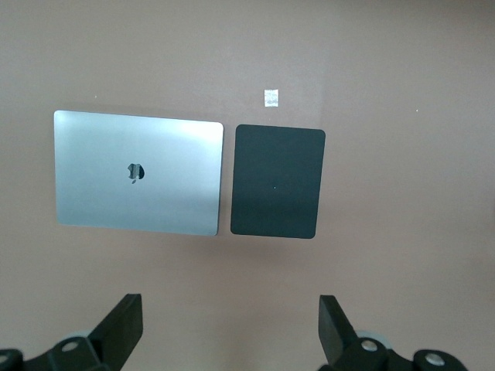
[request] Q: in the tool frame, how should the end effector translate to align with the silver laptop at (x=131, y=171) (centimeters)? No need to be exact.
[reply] Left: 21 centimetres, up: 6 centimetres.
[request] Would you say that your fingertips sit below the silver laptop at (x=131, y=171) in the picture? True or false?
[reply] True.
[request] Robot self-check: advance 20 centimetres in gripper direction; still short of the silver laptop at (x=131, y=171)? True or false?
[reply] True.
